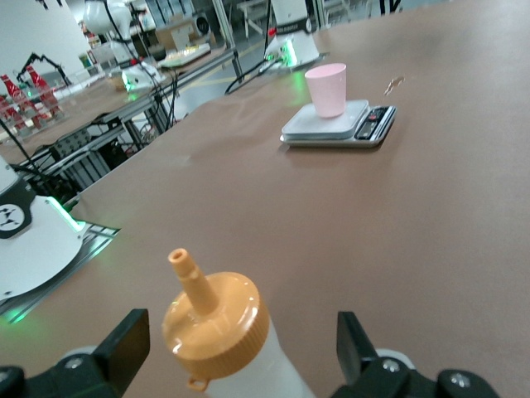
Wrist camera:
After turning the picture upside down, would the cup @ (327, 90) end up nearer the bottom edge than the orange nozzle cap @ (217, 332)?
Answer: Yes.
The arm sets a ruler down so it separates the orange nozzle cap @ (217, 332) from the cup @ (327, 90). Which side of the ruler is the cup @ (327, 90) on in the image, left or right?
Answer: Right.
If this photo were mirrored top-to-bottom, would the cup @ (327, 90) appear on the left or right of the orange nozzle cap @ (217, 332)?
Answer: Right.
